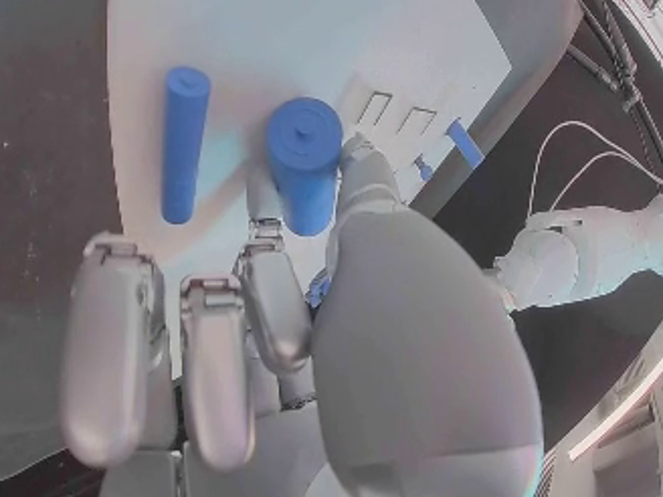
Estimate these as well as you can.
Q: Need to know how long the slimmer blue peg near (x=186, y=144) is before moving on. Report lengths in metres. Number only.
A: 0.049
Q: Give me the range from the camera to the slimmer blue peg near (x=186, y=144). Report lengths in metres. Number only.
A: 0.080
